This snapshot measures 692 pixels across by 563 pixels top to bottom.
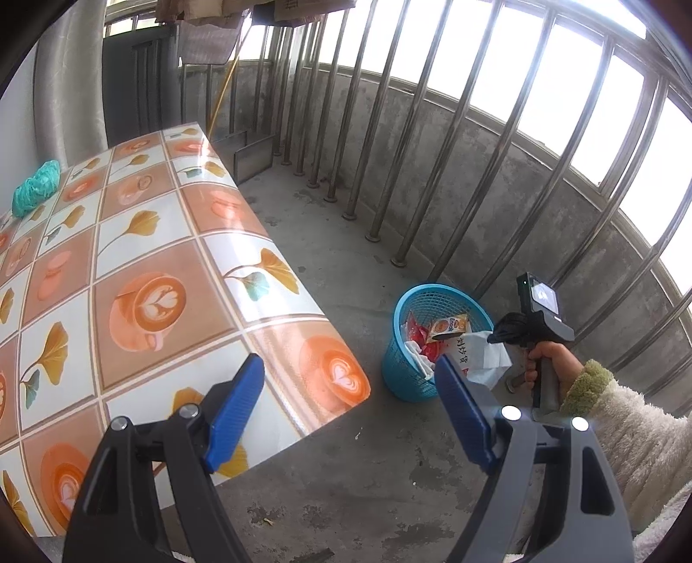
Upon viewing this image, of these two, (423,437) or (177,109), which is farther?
(177,109)

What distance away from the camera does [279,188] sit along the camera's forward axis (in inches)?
44.72

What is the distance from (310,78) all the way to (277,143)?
48.2cm

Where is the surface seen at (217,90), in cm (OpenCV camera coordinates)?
(-71.7, -111.4, 103.6)

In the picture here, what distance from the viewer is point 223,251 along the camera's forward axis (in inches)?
7.16

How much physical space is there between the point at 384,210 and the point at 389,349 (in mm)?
530

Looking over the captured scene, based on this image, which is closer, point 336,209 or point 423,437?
point 423,437

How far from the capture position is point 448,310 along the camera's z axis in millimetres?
610

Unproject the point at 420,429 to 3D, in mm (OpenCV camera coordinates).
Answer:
(183, 340, 568)

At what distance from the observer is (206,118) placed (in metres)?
1.12

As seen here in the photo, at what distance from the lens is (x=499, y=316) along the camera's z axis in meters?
0.80

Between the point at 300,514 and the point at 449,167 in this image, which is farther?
the point at 449,167

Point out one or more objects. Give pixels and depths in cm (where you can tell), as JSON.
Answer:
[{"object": "metal railing bars", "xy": [434, 177], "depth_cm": 68.0}, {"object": "patterned table", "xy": [143, 260], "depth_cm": 15.9}, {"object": "concrete floor", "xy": [346, 468], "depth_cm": 48.5}, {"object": "basket", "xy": [405, 381], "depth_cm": 53.6}, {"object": "teal yarn ball", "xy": [35, 189]}]

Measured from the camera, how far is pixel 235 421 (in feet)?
0.26

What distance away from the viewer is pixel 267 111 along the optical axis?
126.3 cm

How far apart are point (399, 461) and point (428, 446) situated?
0.08m

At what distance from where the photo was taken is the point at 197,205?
0.21 meters

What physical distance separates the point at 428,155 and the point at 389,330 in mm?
602
